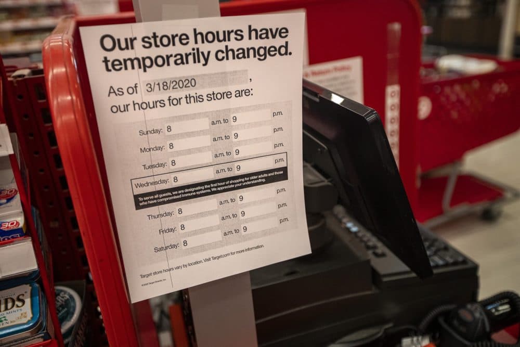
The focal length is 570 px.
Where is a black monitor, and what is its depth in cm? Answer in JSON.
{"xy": [361, 170], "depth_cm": 68.4}
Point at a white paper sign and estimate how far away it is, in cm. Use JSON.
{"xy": [200, 144], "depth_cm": 60.1}
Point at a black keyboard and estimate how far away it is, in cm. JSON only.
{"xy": [397, 267], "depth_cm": 80.2}
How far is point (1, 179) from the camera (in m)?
0.69
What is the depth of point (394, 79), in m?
1.10
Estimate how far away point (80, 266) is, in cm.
88.5
